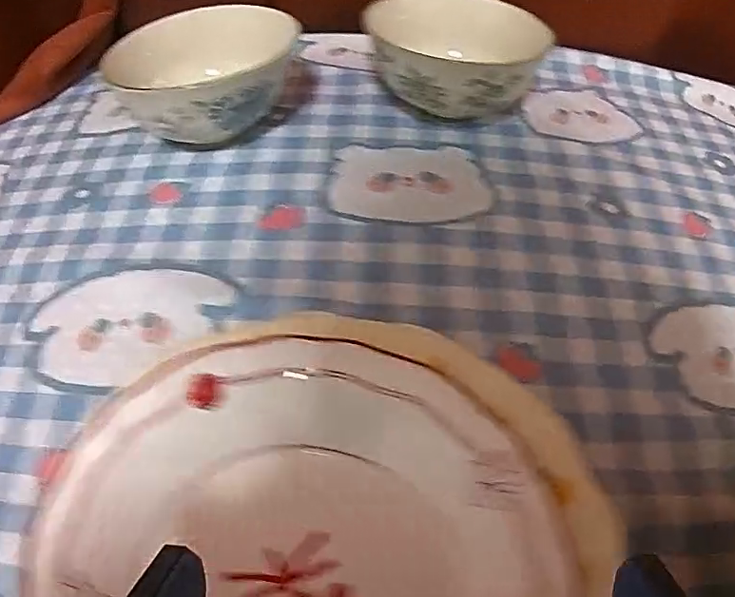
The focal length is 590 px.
Range to the checked tablecloth seen at (495, 263)?
[A] 20 in
[B] 7 in
[C] 12 in
-> [C]
Distance from the pink plate seen at (305, 587) to the checked tablecloth seen at (495, 263)?
[A] 5 in
[B] 8 in
-> [B]
From the camera, how far is the pink plate seen at (305, 587)?
[A] 15 in
[B] 3 in
[C] 7 in
-> [C]
What's the spatial distance between the spot at (673, 374) and the spot at (650, 81)?
[A] 25 in
[B] 50 in
[C] 98 in
[D] 13 in
-> [D]
